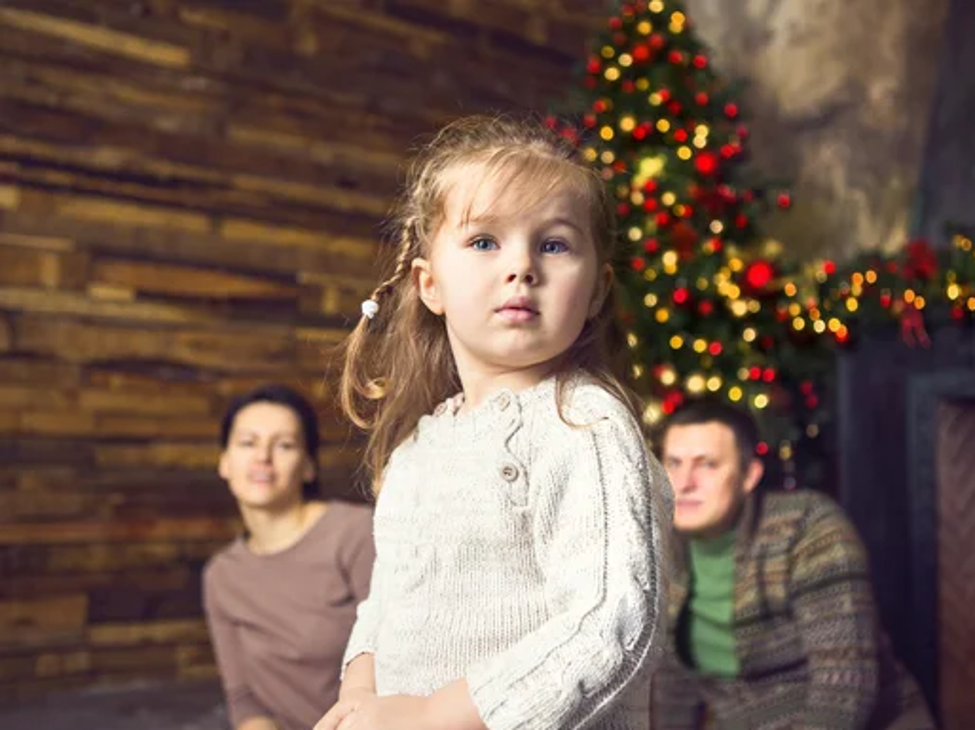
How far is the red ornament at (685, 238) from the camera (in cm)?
563.1
